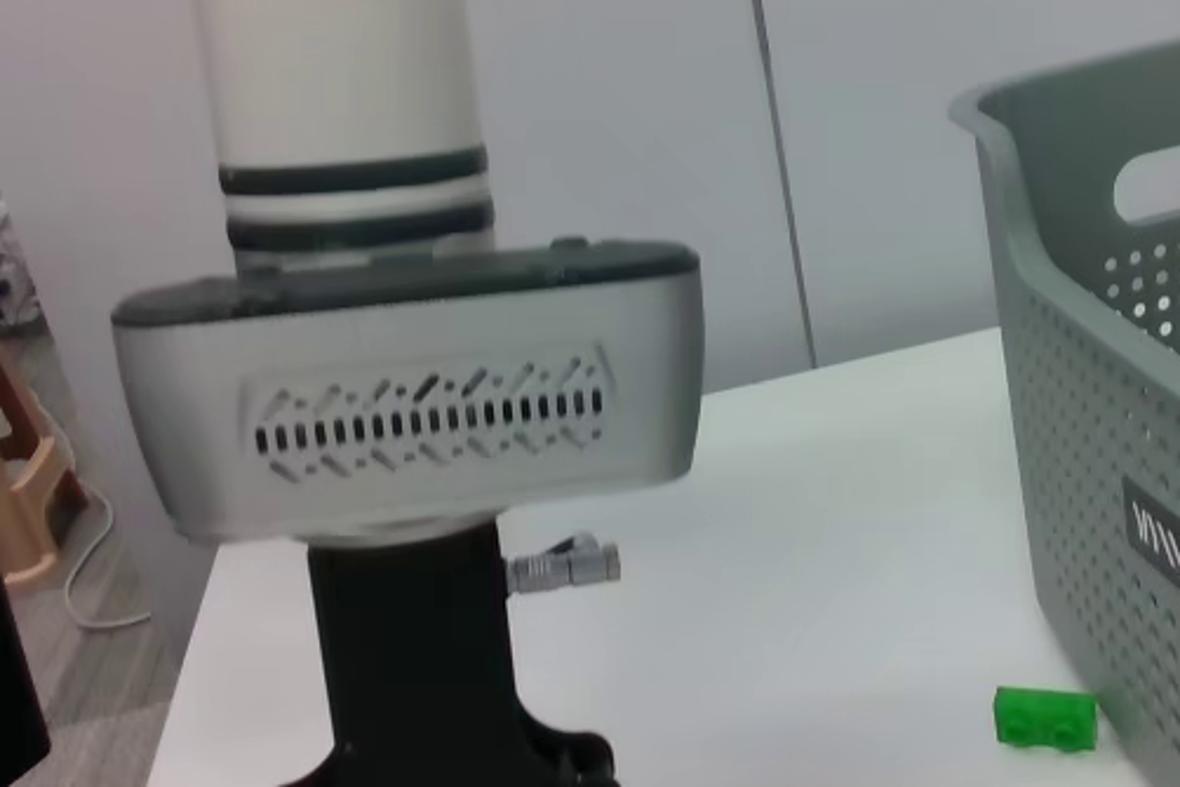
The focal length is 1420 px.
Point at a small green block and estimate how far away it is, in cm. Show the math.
Pixel: (1051, 720)
Opposite edges: (996, 716), (1097, 723)
Span in pixels = sqrt((1097 - 996)**2 + (723 - 716)**2) = 101 px
Actual span ~ 3.1 cm
Distance = focal length * actual span / span in pixels = 1420 * 3.1 / 101 = 43.6 cm
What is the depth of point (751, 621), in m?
0.551
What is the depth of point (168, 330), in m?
0.282
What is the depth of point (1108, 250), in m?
0.505
